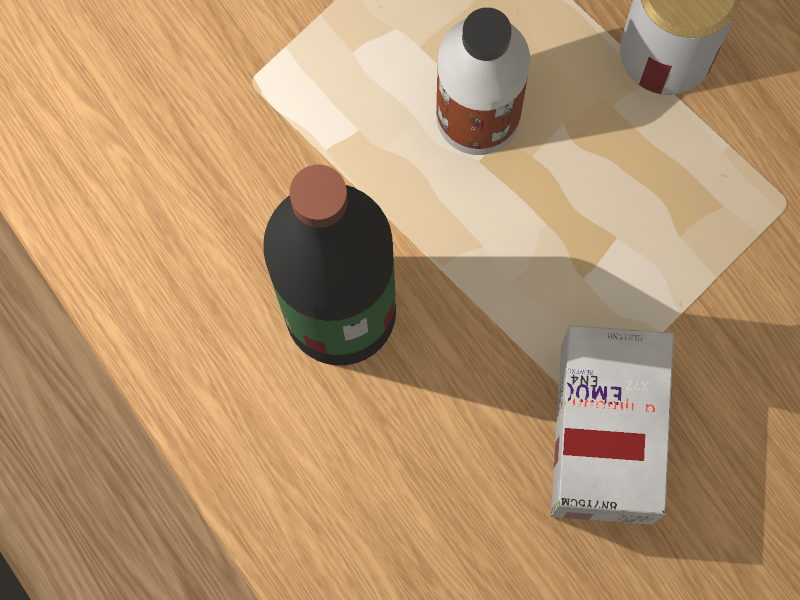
What's the camera depth reading for the spot at <659, 55>?
Answer: 1.23 m.
Range to the box @ <613, 425>?
Answer: 1.18 m.
How far from the camera would you say the can @ <674, 41> is?
Answer: 1.20 m.
Give me the depth of the spot at <181, 569>.
Answer: 2.11 m.
If I'm looking through this camera, how far away is the bottle @ <481, 82>?
Answer: 1.17 m.
What is the distance between the camera and the spot at <211, 125>?
Answer: 1.30 m.
How far do you reckon the bottle @ <481, 82> is from the box @ <613, 425>?
Answer: 0.23 m.
